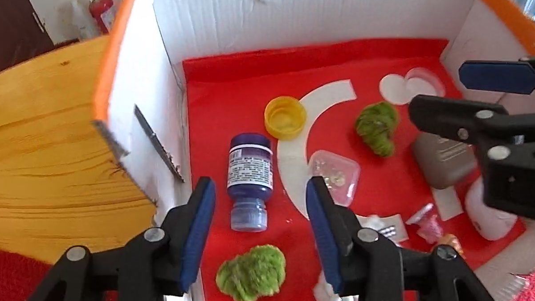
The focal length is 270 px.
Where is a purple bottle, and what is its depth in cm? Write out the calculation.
Location: (251, 150)
Endpoints: (227, 181), (272, 183)
Size in pixels = sqrt((272 - 227)^2 + (183 - 181)^2) = 45 px
True size ≈ 2.6 cm
Distance = focal length * true size / size in pixels = 270 * 2.6 / 45 = 15.6 cm
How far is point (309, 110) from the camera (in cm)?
20.0
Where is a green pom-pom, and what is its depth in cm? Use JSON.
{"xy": [253, 274], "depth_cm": 11.7}
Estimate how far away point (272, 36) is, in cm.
19.1
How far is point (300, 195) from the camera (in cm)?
16.5
